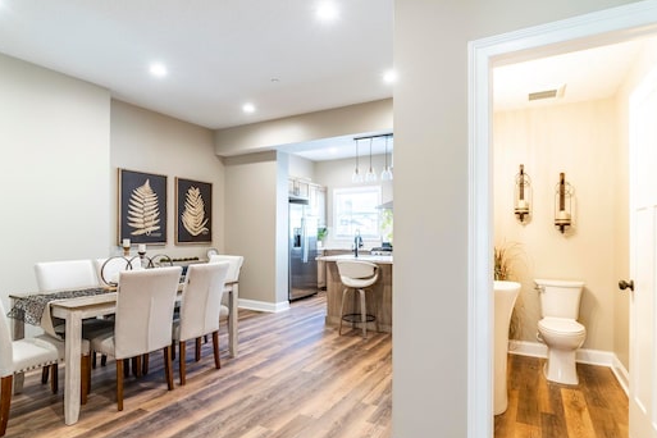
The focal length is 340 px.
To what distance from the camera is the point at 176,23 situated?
9.44ft

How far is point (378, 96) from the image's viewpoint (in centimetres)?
434

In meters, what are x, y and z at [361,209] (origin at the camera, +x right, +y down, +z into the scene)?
(0.77, -0.21, 7.58)

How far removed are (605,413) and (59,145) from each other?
5.49m

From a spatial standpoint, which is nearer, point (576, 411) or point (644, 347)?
point (644, 347)

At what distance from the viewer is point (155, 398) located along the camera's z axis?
2.62 m

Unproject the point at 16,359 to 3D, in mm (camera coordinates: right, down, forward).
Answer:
(-1981, 896, 2199)

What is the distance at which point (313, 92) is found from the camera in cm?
423

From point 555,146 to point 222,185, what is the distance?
16.2 feet

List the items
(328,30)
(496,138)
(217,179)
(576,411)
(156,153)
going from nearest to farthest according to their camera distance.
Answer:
(576,411), (328,30), (496,138), (156,153), (217,179)

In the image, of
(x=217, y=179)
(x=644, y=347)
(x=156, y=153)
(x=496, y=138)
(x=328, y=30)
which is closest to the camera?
(x=644, y=347)

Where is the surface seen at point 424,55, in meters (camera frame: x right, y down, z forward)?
(0.51, -0.86, 1.81)

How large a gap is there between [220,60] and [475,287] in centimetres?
321

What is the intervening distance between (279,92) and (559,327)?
3855 mm

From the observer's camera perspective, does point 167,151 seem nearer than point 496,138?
No

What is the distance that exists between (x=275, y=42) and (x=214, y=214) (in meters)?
3.43

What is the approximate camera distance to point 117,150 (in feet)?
14.8

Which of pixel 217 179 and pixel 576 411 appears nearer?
pixel 576 411

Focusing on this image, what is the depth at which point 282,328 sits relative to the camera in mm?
4500

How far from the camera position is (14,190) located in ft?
11.4

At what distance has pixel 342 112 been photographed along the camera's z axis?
4708 mm

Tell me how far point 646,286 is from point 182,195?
5.32 metres

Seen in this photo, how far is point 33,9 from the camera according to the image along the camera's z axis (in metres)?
2.74
